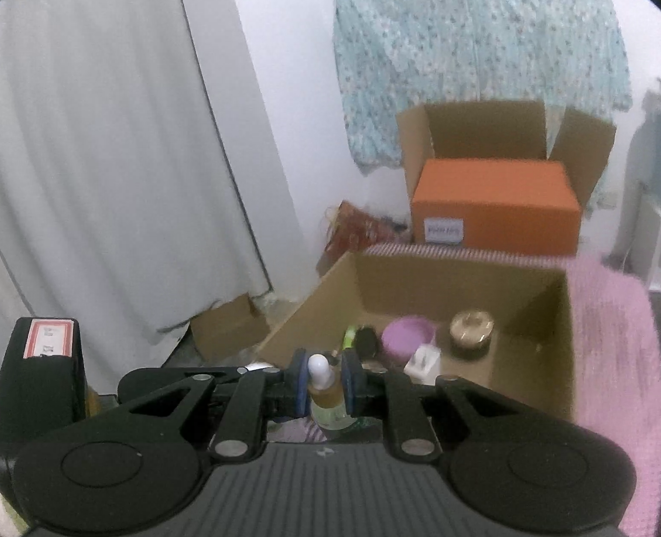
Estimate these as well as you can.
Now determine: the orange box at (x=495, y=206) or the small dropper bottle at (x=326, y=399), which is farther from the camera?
The orange box
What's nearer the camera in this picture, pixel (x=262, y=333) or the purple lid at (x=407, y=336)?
The purple lid at (x=407, y=336)
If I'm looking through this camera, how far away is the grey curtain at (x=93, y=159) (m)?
Approximately 0.792 meters
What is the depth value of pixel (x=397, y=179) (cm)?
Approximately 149.0 centimeters
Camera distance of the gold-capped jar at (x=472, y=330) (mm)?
Approximately 350 millimeters
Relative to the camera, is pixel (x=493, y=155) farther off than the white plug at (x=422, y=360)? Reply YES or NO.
YES
